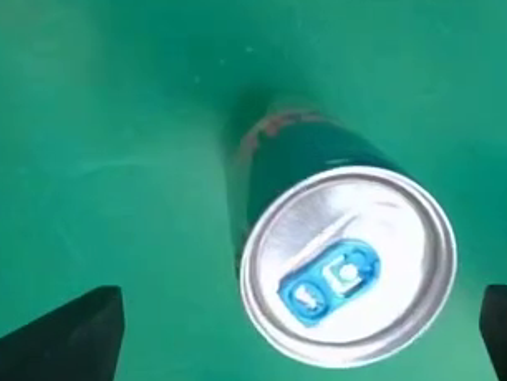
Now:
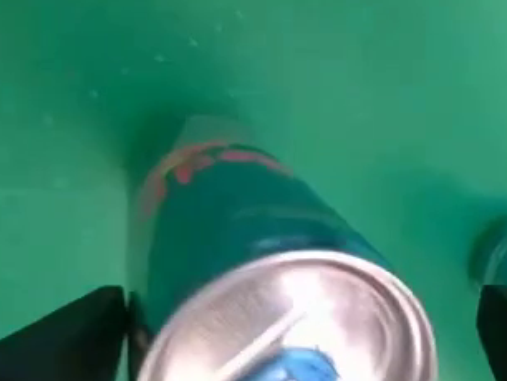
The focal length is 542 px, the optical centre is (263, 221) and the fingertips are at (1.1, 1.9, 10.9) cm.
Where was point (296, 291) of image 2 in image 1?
[352, 197]
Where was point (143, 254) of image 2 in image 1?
[242, 185]
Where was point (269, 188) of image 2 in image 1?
[336, 135]
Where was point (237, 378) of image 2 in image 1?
[310, 260]
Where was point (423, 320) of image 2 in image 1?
[447, 226]
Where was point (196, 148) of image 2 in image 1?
[280, 114]
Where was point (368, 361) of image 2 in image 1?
[405, 253]
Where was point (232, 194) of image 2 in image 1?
[309, 140]
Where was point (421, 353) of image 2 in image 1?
[446, 251]
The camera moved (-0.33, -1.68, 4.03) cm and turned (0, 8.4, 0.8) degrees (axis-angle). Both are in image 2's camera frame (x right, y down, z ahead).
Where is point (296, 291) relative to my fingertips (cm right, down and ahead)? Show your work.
Same point in image 1: (352, 197)
Lens distortion: small
Without the rotation = (352, 197) rotated by (0, -8.4, -0.8) degrees = (271, 197)
Disparity in y = 197 - 291 = -94 px
Pixels from centre = 197 - 221 = -24 px
Depth = (focal length * move down - pixels from centre * move ahead) / disparity = (542 * (-1.68) - (-24) * 4.03) / (-94) = (-910.56 - (-96.72)) / (-94) = -813.84 / (-94) = 8.7 cm
Right of the camera = (x - centre x) * depth / focal length = (296 - 263) * 8.7 / 542 = 0.5 cm
Down from the camera = (y - centre y) * depth / focal length = (291 - 221) * 8.7 / 542 = 1.1 cm
From the fingertips = (right, down, depth) - fingertips = (0.5, 1.1, 8.7) - (1.1, 1.9, 10.9) = (-0.6, -0.8, -2.2) cm
Is that point where the fingertips would close? maybe
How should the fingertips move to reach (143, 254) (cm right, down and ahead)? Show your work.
Same point in image 1: (242, 185)
Lens distortion: small
Without the rotation = (242, 185) rotated by (0, -8.4, -0.8) degrees = (161, 185)
Disparity in y = 185 - 254 = -69 px
Pixels from centre = 185 - 221 = -36 px
Depth = (focal length * move down - pixels from centre * move ahead) / disparity = (542 * (-1.68) - (-36) * 4.03) / (-69) = (-910.56 - (-145.08)) / (-69) = -765.48 / (-69) = 11.1 cm
Right of the camera = (x - centre x) * depth / focal length = (143 - 263) * 11.1 / 542 = -2.5 cm
Down from the camera = (y - centre y) * depth / focal length = (254 - 221) * 11.1 / 542 = 0.7 cm
From the fingertips = (right, down, depth) - fingertips = (-2.5, 0.7, 11.1) - (1.1, 1.9, 10.9) = (-3.6, -1.2, 0.2) cm
Is that point where the fingertips would close? maybe
